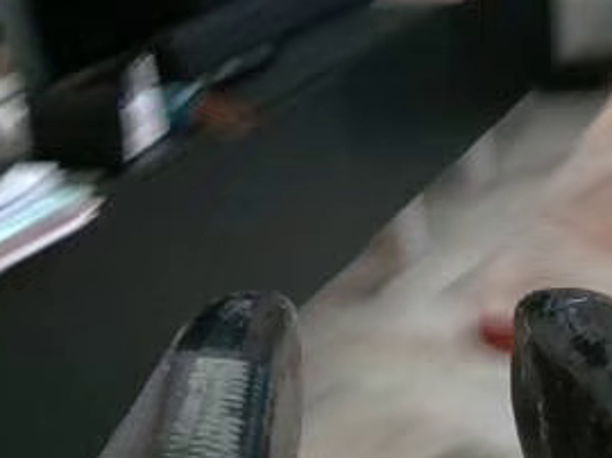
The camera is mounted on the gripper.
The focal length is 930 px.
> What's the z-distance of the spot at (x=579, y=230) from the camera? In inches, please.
around 16.0 inches
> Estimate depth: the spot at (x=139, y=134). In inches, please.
around 44.2 inches
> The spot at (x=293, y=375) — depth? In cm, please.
around 8.8 centimeters
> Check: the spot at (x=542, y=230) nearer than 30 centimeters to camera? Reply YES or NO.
NO
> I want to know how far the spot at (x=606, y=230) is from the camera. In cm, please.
around 40.0 centimeters
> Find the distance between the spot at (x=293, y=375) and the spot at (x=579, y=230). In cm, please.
around 34.2 centimeters
